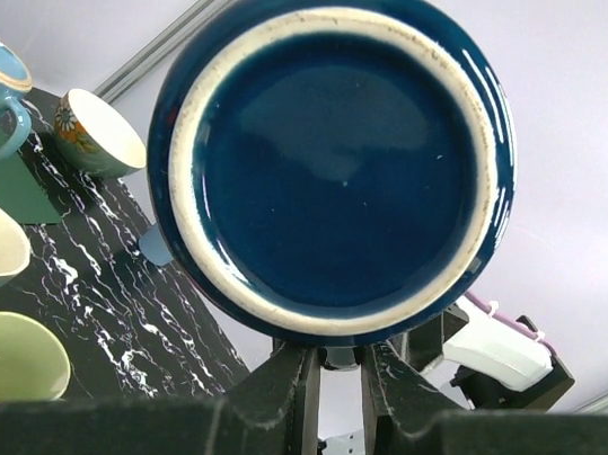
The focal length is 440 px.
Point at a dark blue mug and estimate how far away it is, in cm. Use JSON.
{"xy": [331, 169], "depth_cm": 11.2}
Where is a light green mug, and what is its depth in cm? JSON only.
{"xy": [27, 360], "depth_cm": 38.2}
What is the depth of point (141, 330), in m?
0.629
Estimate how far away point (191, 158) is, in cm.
10.3
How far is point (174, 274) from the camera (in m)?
0.796
